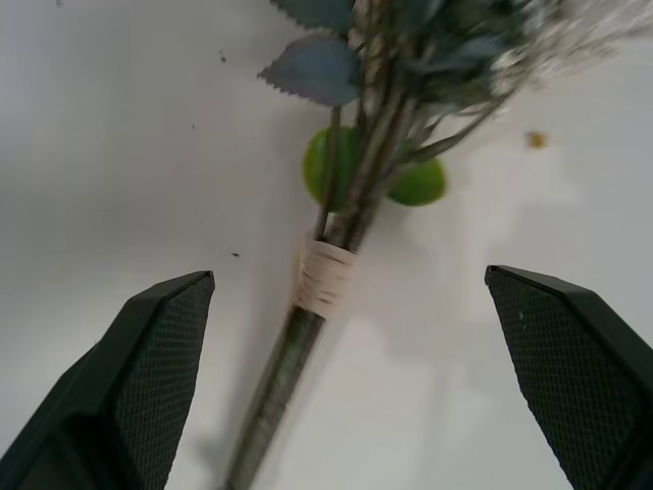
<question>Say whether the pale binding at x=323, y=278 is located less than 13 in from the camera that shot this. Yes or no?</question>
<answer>yes</answer>
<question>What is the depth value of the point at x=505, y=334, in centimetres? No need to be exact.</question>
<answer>10 cm</answer>
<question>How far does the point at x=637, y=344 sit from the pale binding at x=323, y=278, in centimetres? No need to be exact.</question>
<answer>8 cm</answer>
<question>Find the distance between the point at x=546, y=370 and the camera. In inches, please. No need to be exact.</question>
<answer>3 in</answer>
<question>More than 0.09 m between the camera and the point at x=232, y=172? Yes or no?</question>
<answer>yes</answer>
